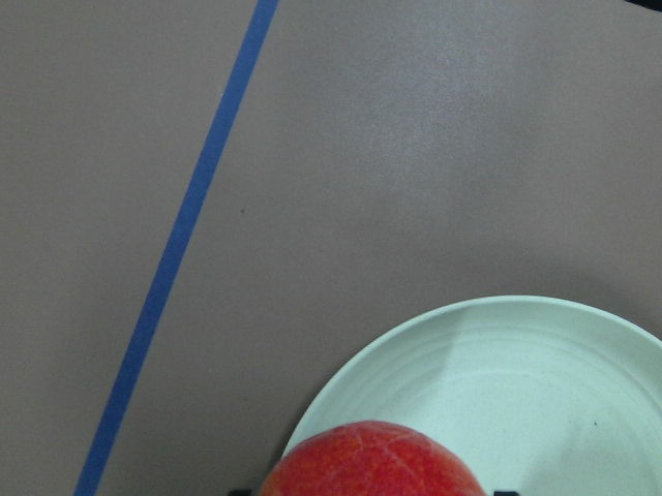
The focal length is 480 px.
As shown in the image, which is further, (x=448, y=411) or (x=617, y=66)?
(x=617, y=66)

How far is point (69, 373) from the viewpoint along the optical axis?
0.239 meters

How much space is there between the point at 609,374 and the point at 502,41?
17.9 cm

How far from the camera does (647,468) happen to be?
0.757 ft

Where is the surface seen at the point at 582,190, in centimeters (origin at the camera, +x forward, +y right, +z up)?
(25.2, 13.3, 3.0)

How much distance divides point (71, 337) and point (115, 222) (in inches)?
2.42

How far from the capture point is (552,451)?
23.3 centimetres

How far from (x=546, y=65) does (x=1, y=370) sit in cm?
32.3

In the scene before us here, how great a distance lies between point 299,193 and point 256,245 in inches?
1.37

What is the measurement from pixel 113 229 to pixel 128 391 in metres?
0.082

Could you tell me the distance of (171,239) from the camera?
0.243m

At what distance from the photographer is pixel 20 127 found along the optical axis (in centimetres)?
24.3

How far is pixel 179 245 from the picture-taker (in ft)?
0.797

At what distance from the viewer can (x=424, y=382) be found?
233mm

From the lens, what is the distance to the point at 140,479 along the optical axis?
23.7cm

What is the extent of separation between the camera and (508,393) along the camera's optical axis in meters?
0.235

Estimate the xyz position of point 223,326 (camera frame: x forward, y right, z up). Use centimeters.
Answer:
(24.3, -5.5, -4.1)

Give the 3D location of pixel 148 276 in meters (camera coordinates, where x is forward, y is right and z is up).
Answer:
(0.242, -0.093, -0.015)

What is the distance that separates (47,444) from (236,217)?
147 millimetres
